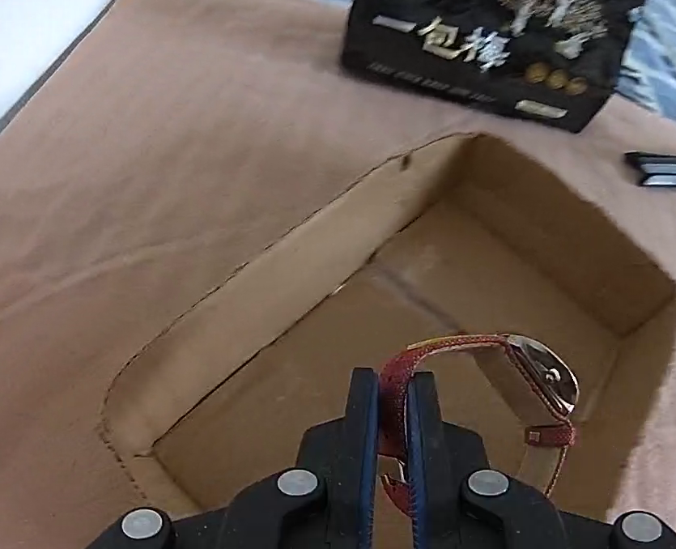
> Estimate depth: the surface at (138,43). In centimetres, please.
About 37.4 centimetres from the camera.
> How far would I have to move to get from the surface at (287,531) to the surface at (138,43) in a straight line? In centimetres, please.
Roughly 41.8 centimetres in a straight line.
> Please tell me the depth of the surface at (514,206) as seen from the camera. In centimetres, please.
That's 29.6 centimetres.
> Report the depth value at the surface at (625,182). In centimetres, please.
The camera is 38.7 centimetres from the surface at (625,182).
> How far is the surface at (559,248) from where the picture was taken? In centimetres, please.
28.6 centimetres.
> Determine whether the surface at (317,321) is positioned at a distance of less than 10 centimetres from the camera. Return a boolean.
False
